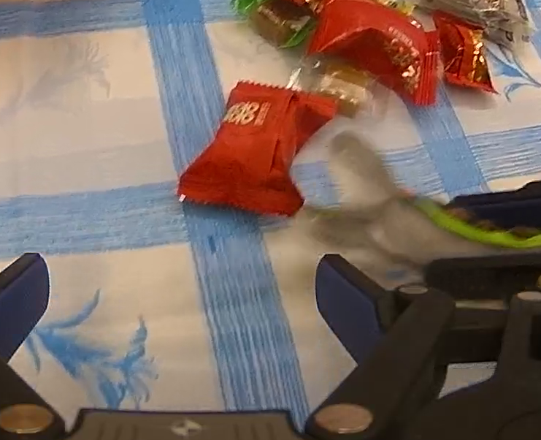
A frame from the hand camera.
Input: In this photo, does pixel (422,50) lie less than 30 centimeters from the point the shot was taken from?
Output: yep
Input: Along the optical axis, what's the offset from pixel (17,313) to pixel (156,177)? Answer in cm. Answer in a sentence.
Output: The depth of pixel (156,177) minus the depth of pixel (17,313) comes out to 10.4 centimeters.
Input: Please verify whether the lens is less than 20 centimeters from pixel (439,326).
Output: yep
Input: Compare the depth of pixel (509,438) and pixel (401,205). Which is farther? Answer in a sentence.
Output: Of the pair pixel (509,438) and pixel (401,205), the one farther out is pixel (401,205).
